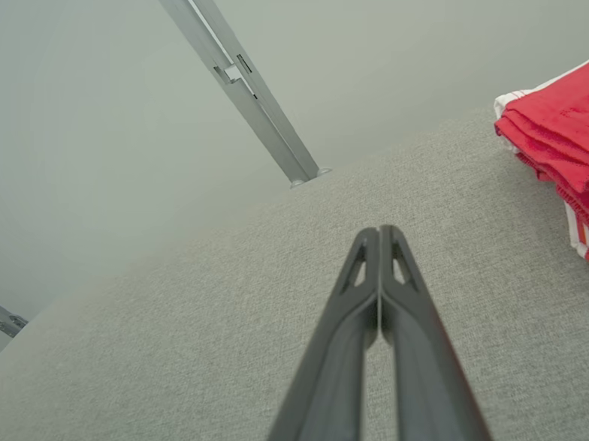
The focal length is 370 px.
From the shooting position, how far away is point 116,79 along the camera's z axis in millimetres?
749

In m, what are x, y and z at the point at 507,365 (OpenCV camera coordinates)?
(0.102, 0.071, 0.165)

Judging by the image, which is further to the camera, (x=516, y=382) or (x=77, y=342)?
(x=77, y=342)

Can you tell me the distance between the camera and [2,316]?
4.122ft

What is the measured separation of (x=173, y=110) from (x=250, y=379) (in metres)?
0.636

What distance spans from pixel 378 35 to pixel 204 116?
1.208 ft

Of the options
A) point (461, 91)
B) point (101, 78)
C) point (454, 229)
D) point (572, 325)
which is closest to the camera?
point (572, 325)

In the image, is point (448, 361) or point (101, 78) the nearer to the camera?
point (448, 361)

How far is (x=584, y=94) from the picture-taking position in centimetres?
17.2

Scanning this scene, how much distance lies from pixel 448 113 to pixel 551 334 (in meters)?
0.587

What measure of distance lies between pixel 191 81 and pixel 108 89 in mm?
166

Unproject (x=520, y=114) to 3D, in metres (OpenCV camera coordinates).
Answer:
(0.142, -0.068, 0.211)

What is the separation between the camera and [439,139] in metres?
0.365

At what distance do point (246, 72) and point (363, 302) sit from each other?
68.8cm

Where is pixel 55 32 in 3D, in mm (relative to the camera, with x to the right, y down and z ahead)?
(-420, -334, 713)

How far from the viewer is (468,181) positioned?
0.277m

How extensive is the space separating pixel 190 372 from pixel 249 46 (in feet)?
1.824

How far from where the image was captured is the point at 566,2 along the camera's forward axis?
512 millimetres

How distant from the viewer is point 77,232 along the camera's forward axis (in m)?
1.014

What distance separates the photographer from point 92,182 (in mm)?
909

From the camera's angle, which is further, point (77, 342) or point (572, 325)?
point (77, 342)

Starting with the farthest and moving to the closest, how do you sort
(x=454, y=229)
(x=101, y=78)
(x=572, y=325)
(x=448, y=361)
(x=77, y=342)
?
(x=101, y=78)
(x=77, y=342)
(x=454, y=229)
(x=572, y=325)
(x=448, y=361)

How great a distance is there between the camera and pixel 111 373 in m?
0.362
